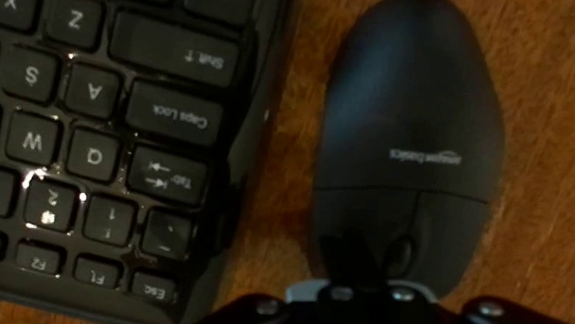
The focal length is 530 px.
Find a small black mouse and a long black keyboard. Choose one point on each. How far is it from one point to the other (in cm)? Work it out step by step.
Small black mouse: at (412, 97), depth ≈ 16.3 cm
Long black keyboard: at (92, 87), depth ≈ 16.2 cm
Difference in the image plane ≈ 9.7 cm
Depth difference = 16.3 - 16.2 = 0.1 cm
Straight-line distance = sqrt(difference in the image plane^2 + depth difference^2) = sqrt(9.7^2 + 0.1^2) = 9.7 cm
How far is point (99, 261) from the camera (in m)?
0.172
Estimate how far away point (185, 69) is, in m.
0.162
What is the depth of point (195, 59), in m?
0.162
